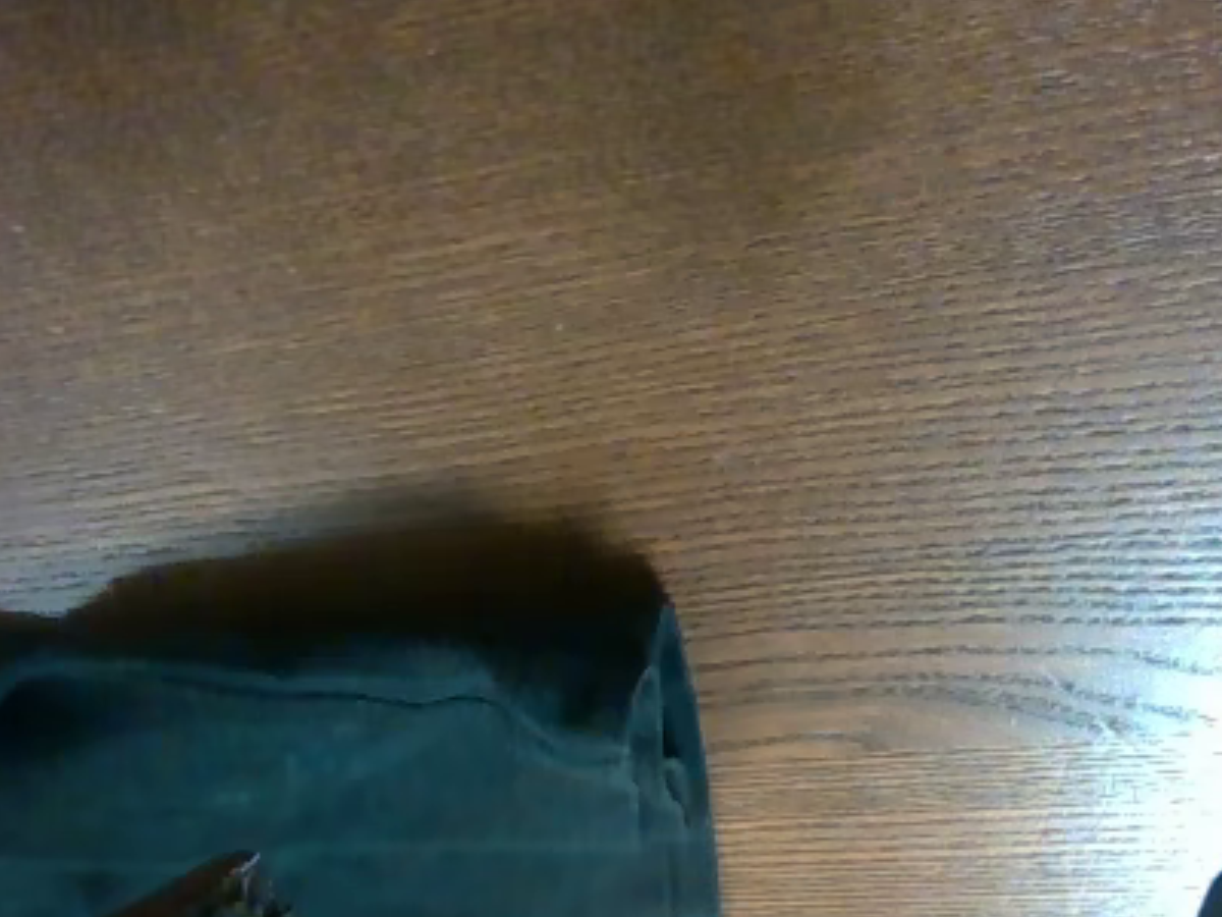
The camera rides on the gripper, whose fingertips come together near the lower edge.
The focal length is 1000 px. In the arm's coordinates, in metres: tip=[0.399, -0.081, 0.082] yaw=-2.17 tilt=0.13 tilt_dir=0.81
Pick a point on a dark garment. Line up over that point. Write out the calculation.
Dark garment: at (453, 780)
Spot straight below the gripper: (806, 539)
Gap right in the picture: about -0.072 m
Gap up in the picture: about -0.059 m
Picture right, in the arm's axes = (cos(yaw), sin(yaw)) = (cos(-2.17), sin(-2.17)) = (-0.564, -0.826)
Picture up, in the arm's axes = (-sin(yaw), cos(yaw)) = (0.826, -0.564)
Move = gap right * picture right + gap up * picture up = -0.072 * (-0.564, -0.826) + (-0.059) * (0.826, -0.564) = (-0.008, 0.093) m
Target = tip + move = (0.399, -0.081) + (-0.008, 0.093) = (0.391, 0.012) m
Distance to move = sqrt((-0.008)^2 + 0.093^2) = 0.093 m
Lined up already (within 0.02 m)? 0.093 >= 0.02, so no
